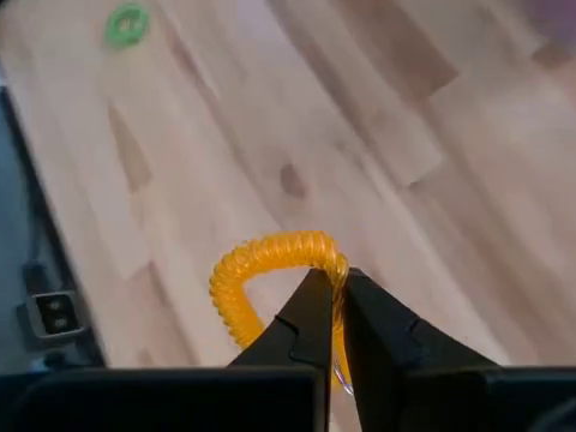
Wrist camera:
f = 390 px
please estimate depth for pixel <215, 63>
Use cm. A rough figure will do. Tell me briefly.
38 centimeters from the camera.
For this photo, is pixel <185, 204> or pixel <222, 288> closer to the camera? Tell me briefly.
Pixel <222, 288>, I think.
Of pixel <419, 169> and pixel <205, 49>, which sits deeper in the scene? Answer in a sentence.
Pixel <205, 49> lies farther out.
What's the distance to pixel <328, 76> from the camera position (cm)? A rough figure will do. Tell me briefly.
About 33 centimeters.
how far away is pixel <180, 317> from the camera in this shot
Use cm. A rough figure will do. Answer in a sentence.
It's about 36 centimeters away.
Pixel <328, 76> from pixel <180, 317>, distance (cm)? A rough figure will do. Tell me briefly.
About 25 centimeters apart.
